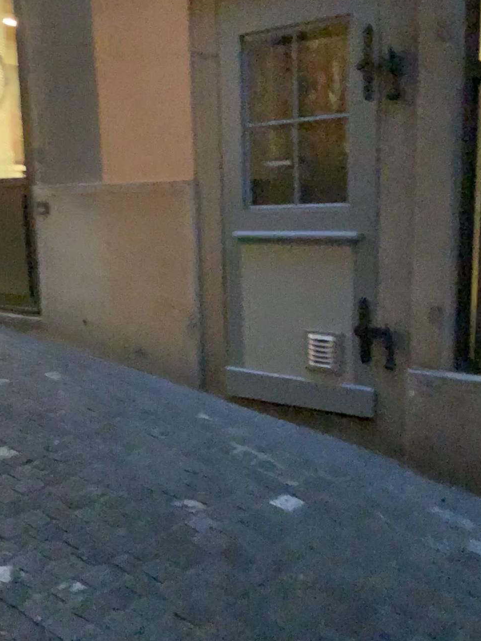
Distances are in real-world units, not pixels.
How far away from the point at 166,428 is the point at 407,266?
4.40ft

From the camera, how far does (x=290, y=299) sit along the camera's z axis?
3807 mm

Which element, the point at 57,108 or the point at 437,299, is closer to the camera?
the point at 437,299

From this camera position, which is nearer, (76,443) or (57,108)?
(76,443)

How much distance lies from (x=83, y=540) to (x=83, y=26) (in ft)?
9.98

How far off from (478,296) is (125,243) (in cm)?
205

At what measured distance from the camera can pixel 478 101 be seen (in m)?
3.14

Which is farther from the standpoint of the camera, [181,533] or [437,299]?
[437,299]

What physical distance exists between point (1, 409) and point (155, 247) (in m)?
1.18

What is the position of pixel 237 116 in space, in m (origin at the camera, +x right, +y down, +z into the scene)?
(-0.01, -1.00, 3.90)

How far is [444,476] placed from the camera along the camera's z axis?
11.0ft

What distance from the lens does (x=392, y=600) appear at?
2465mm

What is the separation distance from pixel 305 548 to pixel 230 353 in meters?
1.52

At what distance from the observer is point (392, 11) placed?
329cm

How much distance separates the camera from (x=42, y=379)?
4.28 metres

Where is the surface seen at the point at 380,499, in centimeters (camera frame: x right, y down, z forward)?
(56, 72, 318)

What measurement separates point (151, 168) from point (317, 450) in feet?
5.83

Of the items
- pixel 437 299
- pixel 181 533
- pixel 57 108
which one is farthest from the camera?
pixel 57 108

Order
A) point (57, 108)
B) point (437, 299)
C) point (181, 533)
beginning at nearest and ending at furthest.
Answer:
point (181, 533) < point (437, 299) < point (57, 108)

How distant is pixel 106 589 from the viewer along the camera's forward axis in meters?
2.44

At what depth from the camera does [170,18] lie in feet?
13.3

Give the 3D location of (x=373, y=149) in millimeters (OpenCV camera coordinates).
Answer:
(571, -733, 3439)

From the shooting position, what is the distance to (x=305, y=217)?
3702 mm
